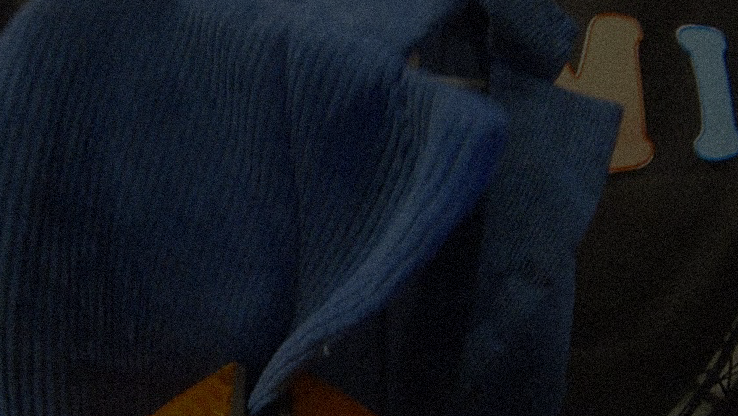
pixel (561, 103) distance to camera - 206 mm
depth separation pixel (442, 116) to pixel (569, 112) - 118 mm
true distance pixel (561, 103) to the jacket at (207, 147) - 188 mm
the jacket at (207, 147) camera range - 100 mm
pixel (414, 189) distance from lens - 90 mm
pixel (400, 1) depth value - 95 mm
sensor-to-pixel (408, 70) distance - 90 mm
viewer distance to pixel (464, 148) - 85 mm
